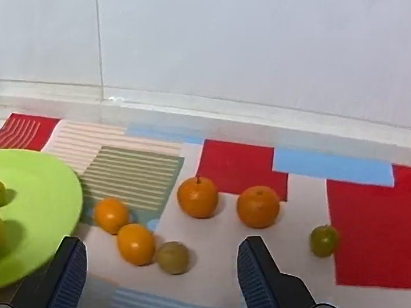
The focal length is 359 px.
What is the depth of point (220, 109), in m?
0.444
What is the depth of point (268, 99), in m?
0.424
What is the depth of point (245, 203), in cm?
32.7
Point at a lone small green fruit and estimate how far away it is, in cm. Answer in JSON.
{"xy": [323, 240], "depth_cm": 28.9}
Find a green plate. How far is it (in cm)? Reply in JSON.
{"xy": [47, 183], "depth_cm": 37.3}
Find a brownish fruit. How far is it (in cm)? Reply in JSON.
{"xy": [174, 256], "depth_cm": 27.9}
